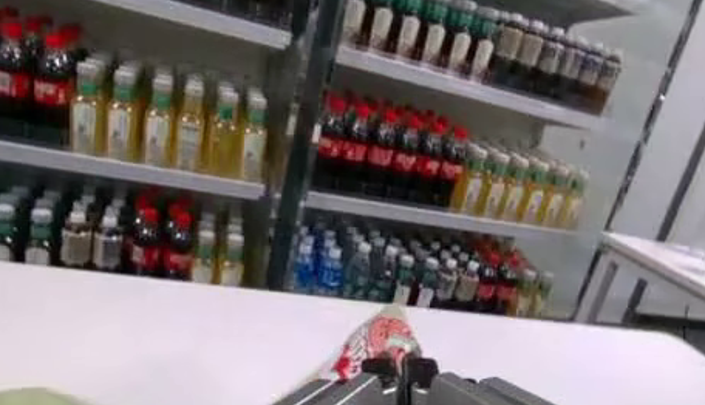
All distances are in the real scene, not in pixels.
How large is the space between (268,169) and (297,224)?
0.153 metres

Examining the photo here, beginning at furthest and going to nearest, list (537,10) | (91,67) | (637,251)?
(537,10)
(637,251)
(91,67)

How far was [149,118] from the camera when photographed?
1.169 metres

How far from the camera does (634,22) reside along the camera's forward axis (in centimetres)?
149.6

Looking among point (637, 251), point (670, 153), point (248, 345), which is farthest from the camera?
point (670, 153)

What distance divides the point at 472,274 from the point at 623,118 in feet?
2.088

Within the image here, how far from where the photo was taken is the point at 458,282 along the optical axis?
1.504 m

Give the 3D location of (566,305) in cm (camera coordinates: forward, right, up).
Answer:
(165.7, 71.6, -34.3)

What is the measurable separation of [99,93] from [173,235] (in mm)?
351

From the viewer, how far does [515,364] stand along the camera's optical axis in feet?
1.804

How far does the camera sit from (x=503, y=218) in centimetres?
150.2

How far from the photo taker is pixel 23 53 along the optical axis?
1.082 meters

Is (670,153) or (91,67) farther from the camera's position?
(670,153)

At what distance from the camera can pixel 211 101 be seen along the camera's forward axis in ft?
4.135

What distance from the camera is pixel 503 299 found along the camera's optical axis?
1.564 meters

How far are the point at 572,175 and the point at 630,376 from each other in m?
1.046

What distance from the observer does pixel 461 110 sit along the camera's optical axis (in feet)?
5.619

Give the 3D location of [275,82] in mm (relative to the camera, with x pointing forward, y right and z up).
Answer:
(1301, -189, 295)

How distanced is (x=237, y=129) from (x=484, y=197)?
709mm

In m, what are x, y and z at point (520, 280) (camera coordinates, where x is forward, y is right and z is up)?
(1.598, 0.537, -0.250)

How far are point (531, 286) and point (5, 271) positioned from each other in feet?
4.766

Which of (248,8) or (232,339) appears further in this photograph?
(248,8)

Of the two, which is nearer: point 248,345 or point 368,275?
point 248,345
